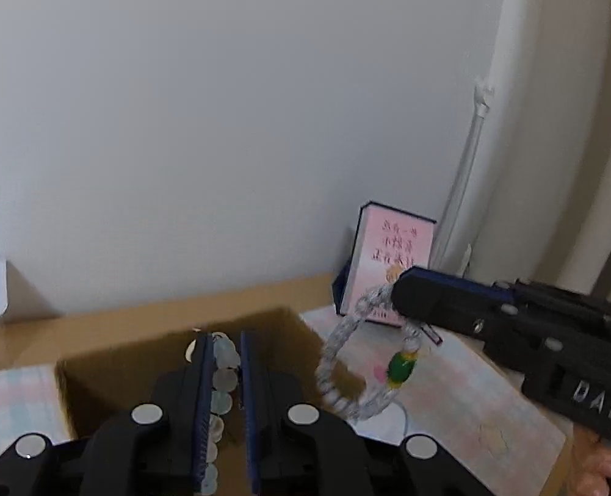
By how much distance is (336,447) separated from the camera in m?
0.070

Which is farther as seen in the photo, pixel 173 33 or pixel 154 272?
pixel 154 272

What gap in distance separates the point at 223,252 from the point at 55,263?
0.211 meters

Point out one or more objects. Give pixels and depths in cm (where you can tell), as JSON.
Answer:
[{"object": "pale green bead bracelet", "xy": [221, 388]}, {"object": "open cardboard box", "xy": [114, 388], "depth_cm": 21.3}]

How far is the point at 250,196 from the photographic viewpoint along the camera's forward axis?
1.506 feet

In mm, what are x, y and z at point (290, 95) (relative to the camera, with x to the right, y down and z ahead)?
(-13, -182, 423)

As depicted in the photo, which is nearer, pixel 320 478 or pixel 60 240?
pixel 320 478

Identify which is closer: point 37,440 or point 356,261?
point 37,440

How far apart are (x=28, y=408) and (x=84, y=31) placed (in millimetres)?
344

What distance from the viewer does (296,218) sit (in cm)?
52.7

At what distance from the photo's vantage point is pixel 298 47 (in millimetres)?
396

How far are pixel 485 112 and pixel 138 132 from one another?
26.49 inches

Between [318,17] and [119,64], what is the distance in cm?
24.1

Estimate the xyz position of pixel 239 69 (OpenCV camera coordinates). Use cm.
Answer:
(-6.4, -19.2, 36.6)

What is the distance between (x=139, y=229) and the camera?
0.384 meters

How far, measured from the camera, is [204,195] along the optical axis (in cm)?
41.7

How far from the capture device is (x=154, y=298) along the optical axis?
1.440ft

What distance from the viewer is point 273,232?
0.512 meters
